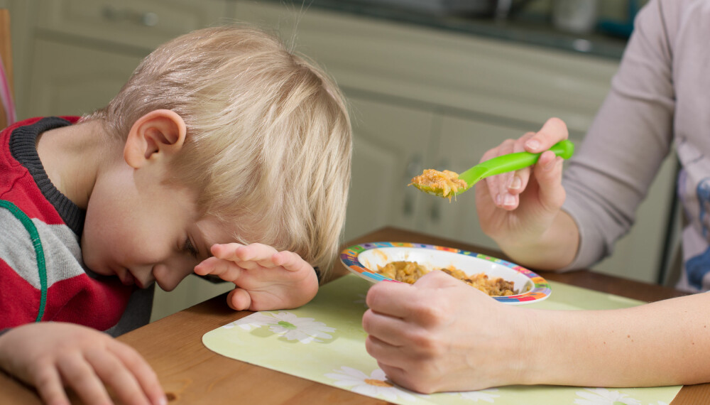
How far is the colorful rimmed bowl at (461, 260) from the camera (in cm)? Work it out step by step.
Edges: (341, 253), (549, 286)
Actual size across the line of sight: about 26.5 cm
Size in the image = sqrt((549 - 341)^2 + (286 - 253)^2) = 211 px
Focal length: about 680 px
Depth = focal length * actual size / size in the image = 680 * 26.5 / 211 = 85.4 cm
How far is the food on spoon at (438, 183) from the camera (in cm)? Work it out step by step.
Edges: (416, 176), (464, 190)
Actual size across the line of sight: about 5.8 cm
Size in the image = sqrt((464 - 416)^2 + (190 - 176)^2) = 50 px
Depth = focal length * actual size / size in the image = 680 * 5.8 / 50 = 78.9 cm
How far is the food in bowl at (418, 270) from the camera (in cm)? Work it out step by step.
Edges: (378, 269), (517, 290)
Actual size across the line of sight: about 16.5 cm
Size in the image = sqrt((517 - 378)^2 + (290 - 269)^2) = 141 px
Depth = focal length * actual size / size in the image = 680 * 16.5 / 141 = 79.6 cm
